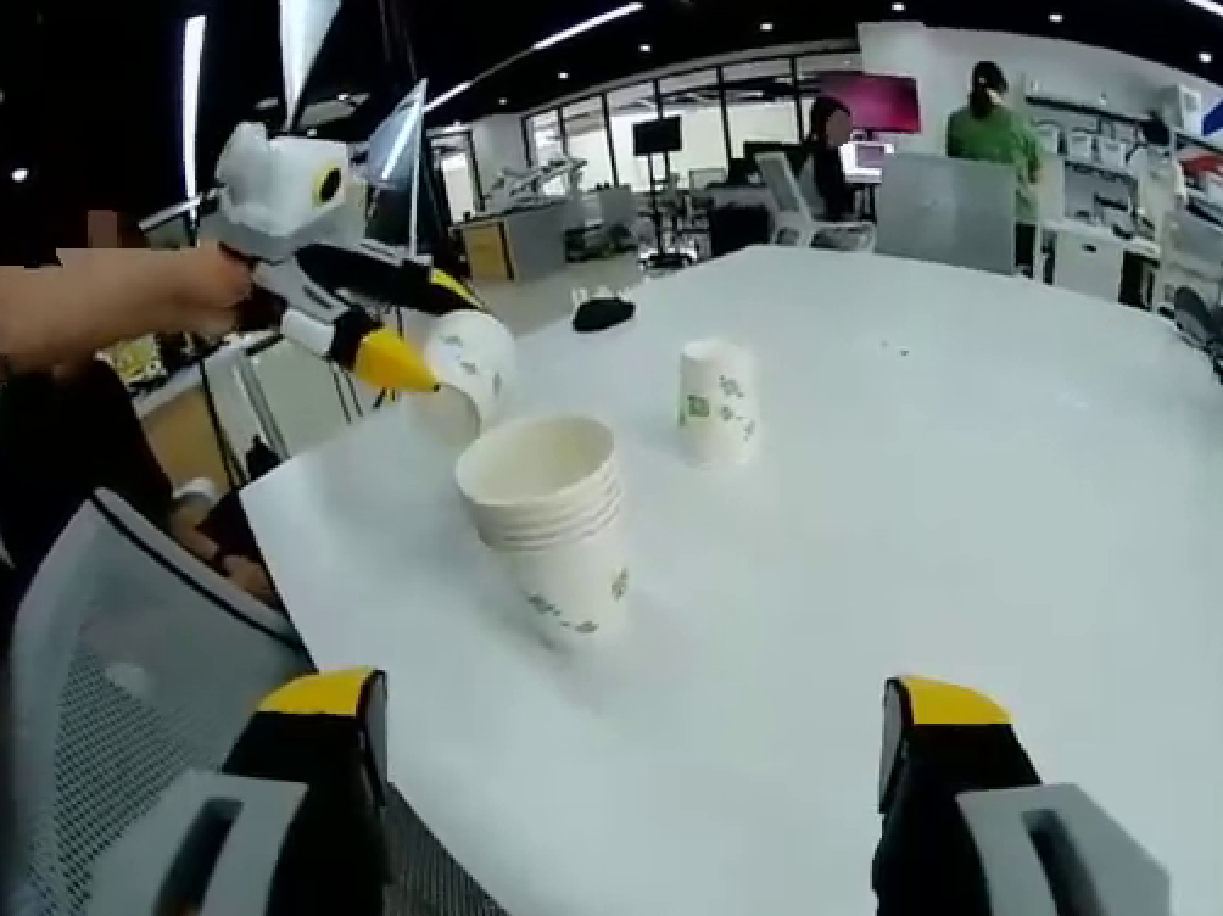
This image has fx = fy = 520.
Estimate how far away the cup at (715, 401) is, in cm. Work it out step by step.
True span ≈ 5.6 cm
Opposite edges: (680, 401), (756, 401)
Span in pixels = 756 - 680 = 76 px
Distance = focal length * true span / span in pixels = 520 * 5.6 / 76 = 38.3 cm
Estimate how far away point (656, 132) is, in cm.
384.5
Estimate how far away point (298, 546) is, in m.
0.364
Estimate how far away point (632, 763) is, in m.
0.193
